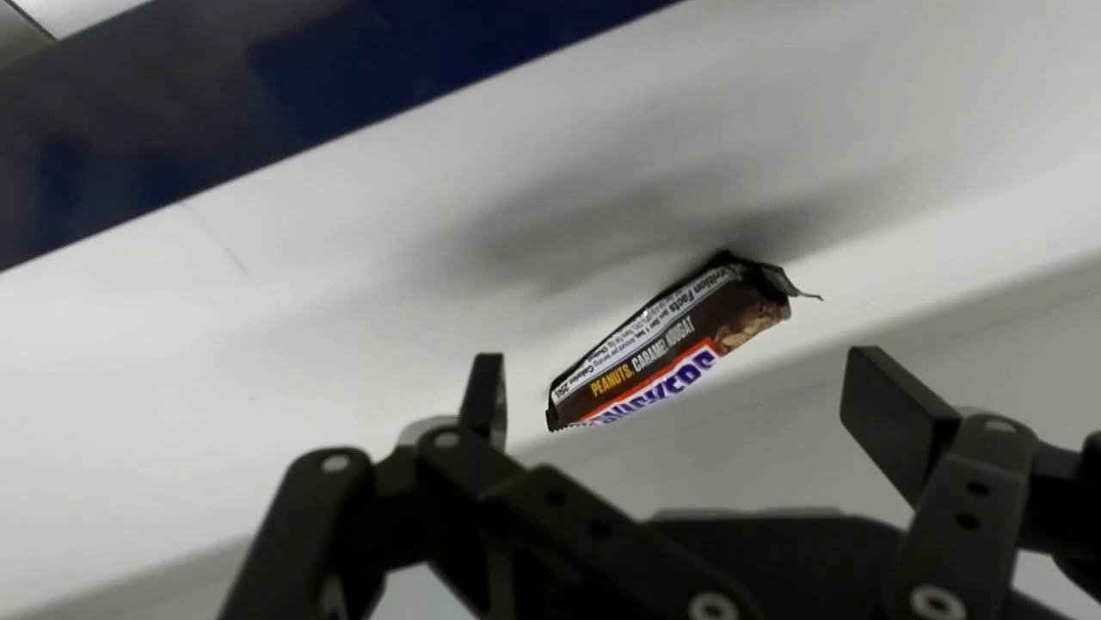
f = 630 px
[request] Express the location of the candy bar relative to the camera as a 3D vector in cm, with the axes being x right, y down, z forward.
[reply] 4.2, 1.9, 23.1
